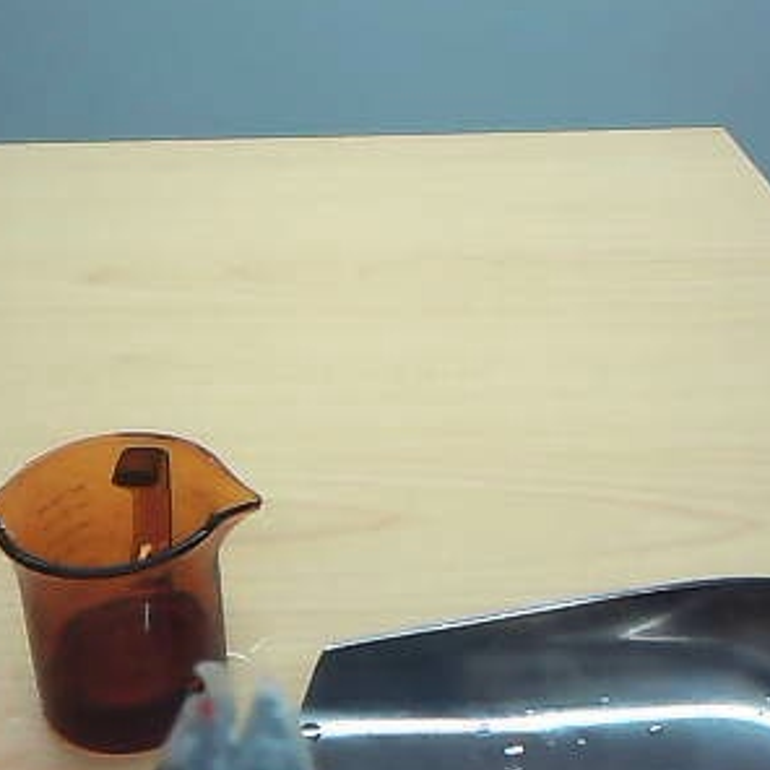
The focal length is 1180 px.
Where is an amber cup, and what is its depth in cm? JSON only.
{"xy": [118, 584], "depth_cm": 27.9}
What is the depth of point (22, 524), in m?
0.31
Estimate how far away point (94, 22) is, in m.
1.69
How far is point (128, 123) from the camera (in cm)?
175.5
